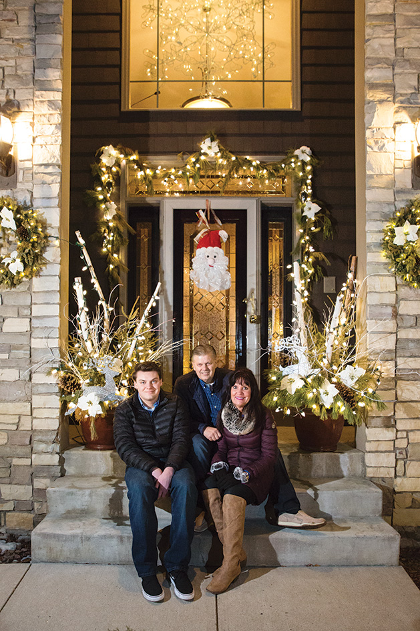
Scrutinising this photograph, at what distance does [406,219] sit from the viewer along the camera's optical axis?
3361mm

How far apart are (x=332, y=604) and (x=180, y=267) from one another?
3.35 meters

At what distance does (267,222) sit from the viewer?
16.6 ft

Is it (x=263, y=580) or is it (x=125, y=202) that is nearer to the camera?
(x=263, y=580)

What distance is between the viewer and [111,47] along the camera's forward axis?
16.1 ft

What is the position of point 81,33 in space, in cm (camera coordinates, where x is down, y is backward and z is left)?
(-283, -491, 130)

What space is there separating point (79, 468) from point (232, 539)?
4.40 ft

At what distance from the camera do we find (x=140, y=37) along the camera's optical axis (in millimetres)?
4965

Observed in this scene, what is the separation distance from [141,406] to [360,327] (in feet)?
5.52

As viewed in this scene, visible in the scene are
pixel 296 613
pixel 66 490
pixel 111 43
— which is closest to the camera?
pixel 296 613

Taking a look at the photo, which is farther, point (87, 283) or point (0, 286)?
point (87, 283)

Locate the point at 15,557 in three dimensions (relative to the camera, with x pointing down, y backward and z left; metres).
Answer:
(1.54, -3.09, 1.24)

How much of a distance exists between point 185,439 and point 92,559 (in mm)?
874

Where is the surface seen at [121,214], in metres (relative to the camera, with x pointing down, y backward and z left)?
(-1.00, -4.81, 0.88)

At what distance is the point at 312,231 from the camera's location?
15.6 feet

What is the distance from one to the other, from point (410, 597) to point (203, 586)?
41.8 inches

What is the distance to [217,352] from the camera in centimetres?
500

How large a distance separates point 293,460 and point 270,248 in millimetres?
2380

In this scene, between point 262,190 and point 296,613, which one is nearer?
point 296,613

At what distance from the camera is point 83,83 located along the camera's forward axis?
4914 mm

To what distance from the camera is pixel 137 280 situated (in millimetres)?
5039

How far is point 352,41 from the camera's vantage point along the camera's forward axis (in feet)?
16.0

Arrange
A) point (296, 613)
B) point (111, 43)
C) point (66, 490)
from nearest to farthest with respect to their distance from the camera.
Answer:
point (296, 613) < point (66, 490) < point (111, 43)
